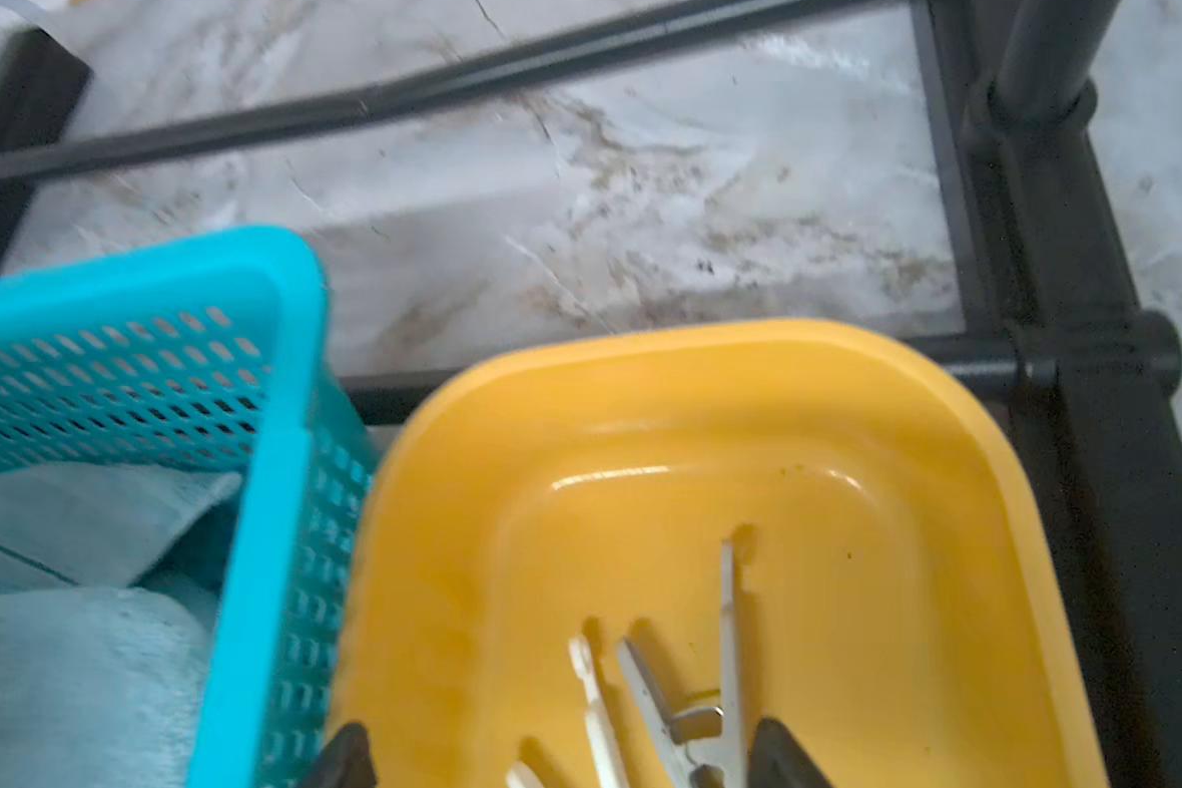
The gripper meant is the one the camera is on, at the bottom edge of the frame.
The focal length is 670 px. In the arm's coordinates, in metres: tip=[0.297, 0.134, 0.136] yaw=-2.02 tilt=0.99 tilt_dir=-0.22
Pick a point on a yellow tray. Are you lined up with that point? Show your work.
Yellow tray: pixel (653, 350)
Spot straight below the gripper: (692, 761)
Error right in the image ~ 0.006 m, after correcting for the viewing angle (in raw pixels, the point is left of the landing spot)
Error up in the image ~ 0.092 m
Image right, in the arm's axes = (cos(yaw), sin(yaw)) = (cos(-2.02), sin(-2.02)) = (-0.434, -0.901)
Image up, in the arm's axes = (-sin(yaw), cos(yaw)) = (0.901, -0.434)
Move = error right * image right + error up * image up = 0.006 * (-0.434, -0.901) + 0.092 * (0.901, -0.434) = (0.080, -0.045) m
Goal = tip + move = (0.297, 0.134) + (0.080, -0.045) = (0.377, 0.089) m
Distance to move = sqrt(0.080**2 + (-0.045)**2) = 0.092 m
Lined up (within 0.02 m)? 0.092 >= 0.02, so no
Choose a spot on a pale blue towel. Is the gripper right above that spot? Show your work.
Pale blue towel: pixel (52, 682)
Spot straight below the gripper: (692, 761)
Error right in the image ~ -0.172 m
Error up in the image ~ 0.016 m
Image right, in the arm's axes = (cos(yaw), sin(yaw)) = (cos(-2.02), sin(-2.02)) = (-0.434, -0.901)
Image up, in the arm's axes = (-sin(yaw), cos(yaw)) = (0.901, -0.434)
Move = error right * image right + error up * image up = -0.172 * (-0.434, -0.901) + 0.016 * (0.901, -0.434) = (0.089, 0.148) m
Goal = tip + move = (0.297, 0.134) + (0.089, 0.148) = (0.386, 0.282) m
Distance to move = sqrt(0.089**2 + 0.148**2) = 0.173 m
Lined up (within 0.02 m)? 0.173 >= 0.02, so no
